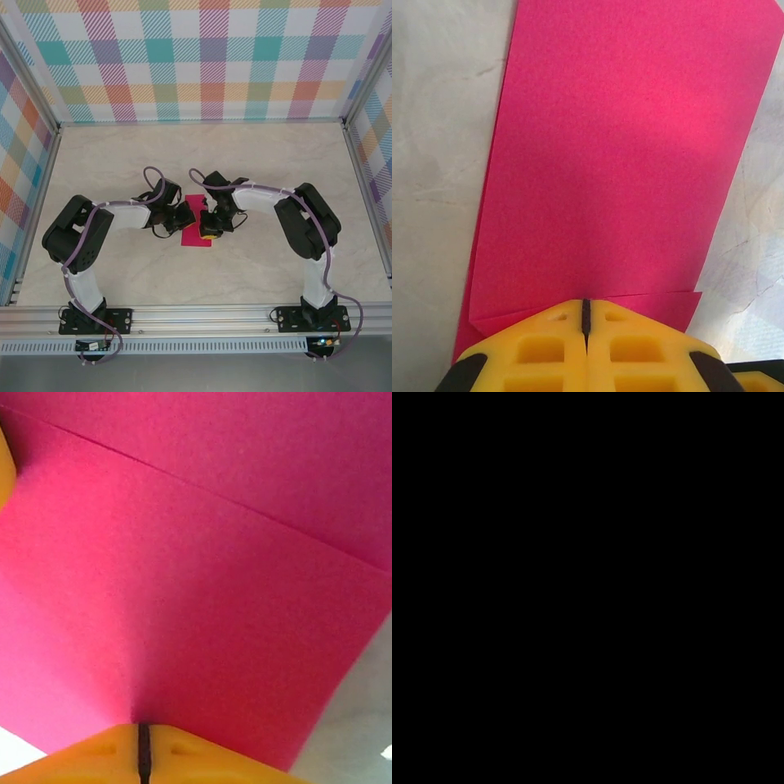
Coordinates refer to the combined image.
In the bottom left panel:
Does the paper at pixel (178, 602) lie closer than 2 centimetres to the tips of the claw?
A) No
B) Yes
A
